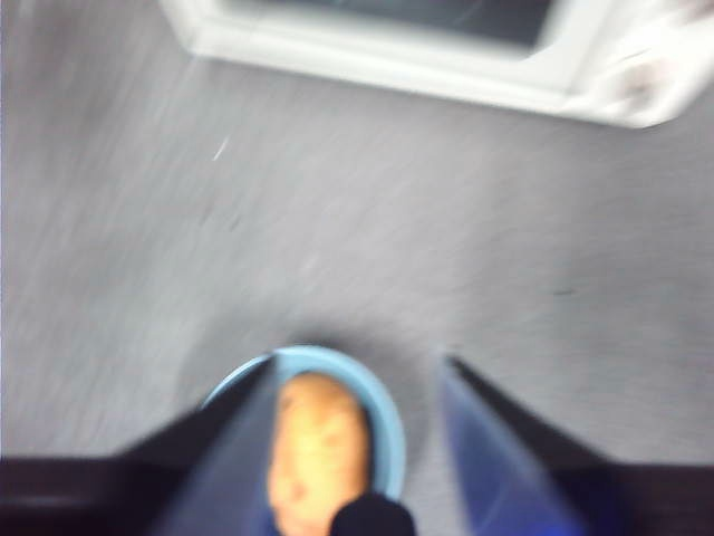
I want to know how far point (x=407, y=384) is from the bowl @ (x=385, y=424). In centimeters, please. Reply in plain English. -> 5.1 cm or so.
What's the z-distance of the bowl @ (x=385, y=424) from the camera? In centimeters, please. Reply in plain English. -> 29.7 cm.
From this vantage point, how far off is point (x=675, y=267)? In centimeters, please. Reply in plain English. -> It's 36.3 cm away.
